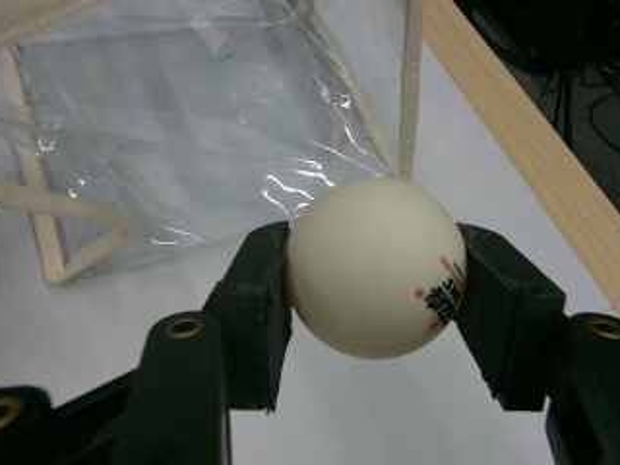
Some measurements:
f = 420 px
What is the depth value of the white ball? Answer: Approximately 7.7 cm.
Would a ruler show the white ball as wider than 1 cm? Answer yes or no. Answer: Yes.
